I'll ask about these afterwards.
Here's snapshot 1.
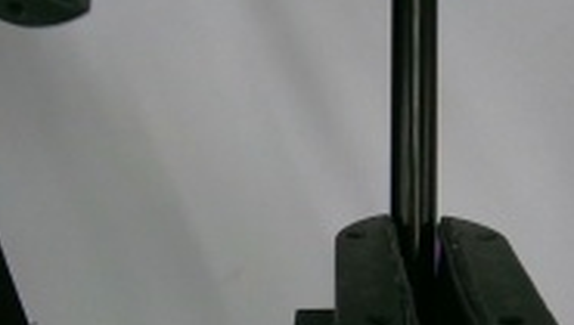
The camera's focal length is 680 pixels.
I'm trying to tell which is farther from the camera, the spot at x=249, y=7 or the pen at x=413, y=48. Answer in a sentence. Depth comparison of the spot at x=249, y=7 and the pen at x=413, y=48: the farther is the spot at x=249, y=7.
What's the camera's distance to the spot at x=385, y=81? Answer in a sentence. The spot at x=385, y=81 is at a depth of 9.2 inches.
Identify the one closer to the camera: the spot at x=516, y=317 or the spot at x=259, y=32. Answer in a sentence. The nearer to the camera, of the spot at x=516, y=317 and the spot at x=259, y=32, is the spot at x=516, y=317.
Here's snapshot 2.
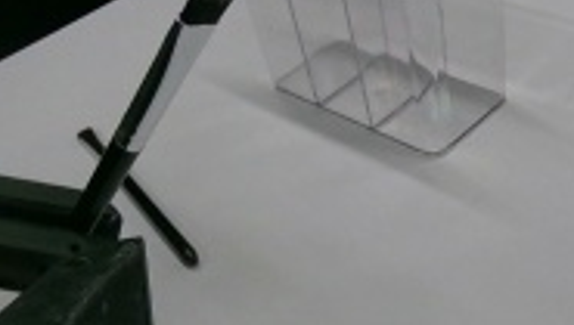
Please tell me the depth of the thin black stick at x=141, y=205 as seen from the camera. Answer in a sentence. The distance from the camera to the thin black stick at x=141, y=205 is 13.4 inches.
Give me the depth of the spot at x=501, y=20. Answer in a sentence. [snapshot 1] The depth of the spot at x=501, y=20 is 9.1 inches.
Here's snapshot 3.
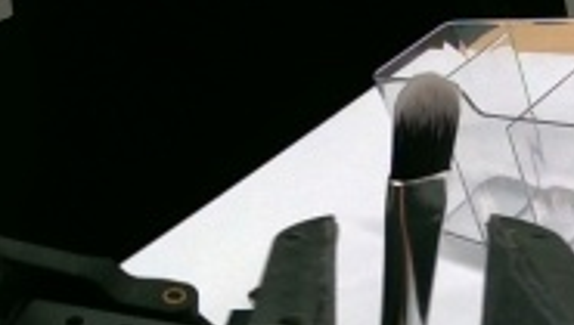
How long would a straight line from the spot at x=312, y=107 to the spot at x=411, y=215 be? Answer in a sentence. The spot at x=312, y=107 and the spot at x=411, y=215 sit about 43.8 inches from each other.
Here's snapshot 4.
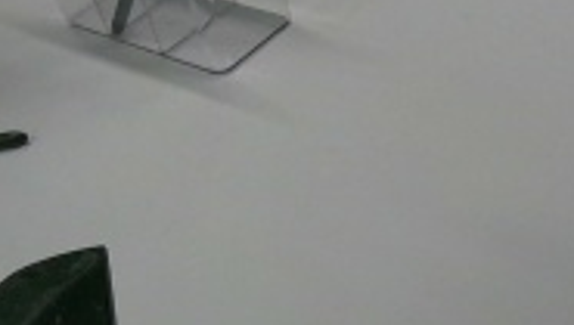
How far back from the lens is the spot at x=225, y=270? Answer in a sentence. The spot at x=225, y=270 is at a depth of 9.8 inches.
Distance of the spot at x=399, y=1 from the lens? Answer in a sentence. The spot at x=399, y=1 sits 14.6 inches from the camera.
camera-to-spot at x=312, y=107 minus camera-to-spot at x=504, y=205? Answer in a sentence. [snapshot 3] Along the optical axis, the spot at x=312, y=107 is offset behind the spot at x=504, y=205 by 34.6 inches.
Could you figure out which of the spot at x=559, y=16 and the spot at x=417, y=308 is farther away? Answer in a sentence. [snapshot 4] Of the spot at x=559, y=16 and the spot at x=417, y=308, the camera is farther from the spot at x=559, y=16.
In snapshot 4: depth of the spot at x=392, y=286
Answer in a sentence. In camera coordinates, the spot at x=392, y=286 has a depth of 9.1 inches.
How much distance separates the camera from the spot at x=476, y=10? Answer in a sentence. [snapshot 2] The depth at the spot at x=476, y=10 is 11.6 inches.
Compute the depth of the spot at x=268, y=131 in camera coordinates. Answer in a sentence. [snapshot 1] Seen from the camera, the spot at x=268, y=131 lies at a depth of 9.3 inches.
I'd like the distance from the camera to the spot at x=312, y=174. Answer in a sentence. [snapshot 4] Measured from the camera, the spot at x=312, y=174 is 11.0 inches away.
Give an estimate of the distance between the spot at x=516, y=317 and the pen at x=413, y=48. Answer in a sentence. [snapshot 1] A string stretched from the spot at x=516, y=317 to the pen at x=413, y=48 would measure 1.5 inches.
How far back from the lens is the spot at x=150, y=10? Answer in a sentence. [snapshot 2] The depth at the spot at x=150, y=10 is 20.8 inches.
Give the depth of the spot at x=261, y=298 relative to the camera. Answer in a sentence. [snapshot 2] The picture puts the spot at x=261, y=298 at a depth of 11.0 inches.
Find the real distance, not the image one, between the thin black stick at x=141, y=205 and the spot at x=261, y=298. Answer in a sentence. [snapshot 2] The segment joining the thin black stick at x=141, y=205 and the spot at x=261, y=298 has a length of 3.7 inches.
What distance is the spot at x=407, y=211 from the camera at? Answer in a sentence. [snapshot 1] The camera sees the spot at x=407, y=211 at a depth of 3.7 inches.
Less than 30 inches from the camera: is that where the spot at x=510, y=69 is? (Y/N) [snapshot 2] Y
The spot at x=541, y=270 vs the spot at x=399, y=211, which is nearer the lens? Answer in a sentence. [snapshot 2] Between the spot at x=541, y=270 and the spot at x=399, y=211, the one more in the foreground is the spot at x=541, y=270.
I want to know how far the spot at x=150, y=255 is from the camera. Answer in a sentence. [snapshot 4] The spot at x=150, y=255 appears at a camera distance of 10.3 inches.
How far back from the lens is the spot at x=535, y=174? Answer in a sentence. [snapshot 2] Relative to the camera, the spot at x=535, y=174 sits at a depth of 11.5 inches.
